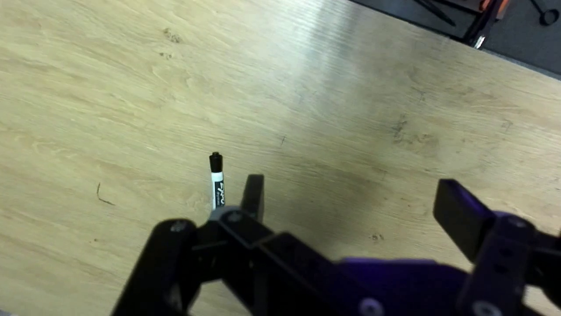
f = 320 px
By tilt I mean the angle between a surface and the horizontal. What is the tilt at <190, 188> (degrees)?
0

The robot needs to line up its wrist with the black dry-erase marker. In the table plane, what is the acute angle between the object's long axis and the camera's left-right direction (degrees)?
88

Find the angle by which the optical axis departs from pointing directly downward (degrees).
14

